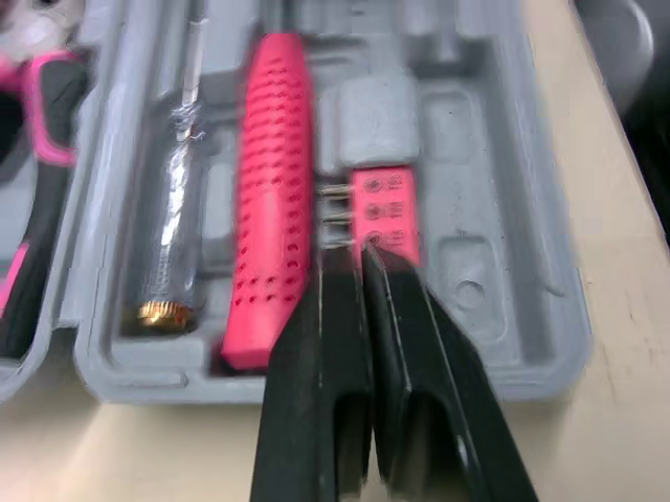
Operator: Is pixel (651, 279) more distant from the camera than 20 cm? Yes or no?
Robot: No.
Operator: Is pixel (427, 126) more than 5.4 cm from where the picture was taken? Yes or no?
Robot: Yes.
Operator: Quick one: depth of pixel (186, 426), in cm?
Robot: Approximately 10.8 cm.
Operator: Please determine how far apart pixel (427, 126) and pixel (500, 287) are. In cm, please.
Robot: Approximately 5.1 cm.
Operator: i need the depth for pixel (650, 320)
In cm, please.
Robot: Approximately 9.9 cm.
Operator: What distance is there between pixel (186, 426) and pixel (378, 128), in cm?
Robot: Approximately 9.5 cm.
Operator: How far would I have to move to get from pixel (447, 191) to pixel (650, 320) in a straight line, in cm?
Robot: Approximately 5.9 cm.
